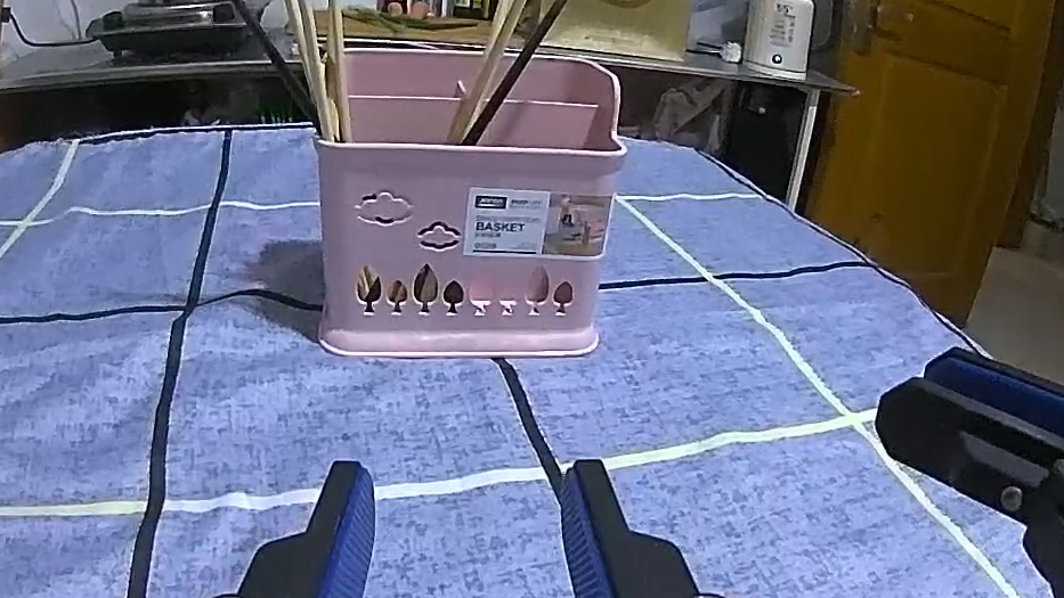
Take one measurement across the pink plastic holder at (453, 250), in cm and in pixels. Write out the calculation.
Actual size: about 13.7 cm
Opposite edges: (320, 200), (610, 207)
Apparent size = sqrt((610 - 320)^2 + (207 - 200)^2) = 290 px
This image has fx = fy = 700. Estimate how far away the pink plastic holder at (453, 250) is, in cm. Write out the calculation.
Distance = focal length * actual size / apparent size = 700 * 13.7 / 290 = 33.1 cm
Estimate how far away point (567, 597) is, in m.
0.226
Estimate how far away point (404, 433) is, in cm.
29.8
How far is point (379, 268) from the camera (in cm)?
33.5
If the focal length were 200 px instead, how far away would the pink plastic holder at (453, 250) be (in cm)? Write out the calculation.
Distance = focal length * actual size / apparent size = 200 * 13.7 / 290 = 9.4 cm
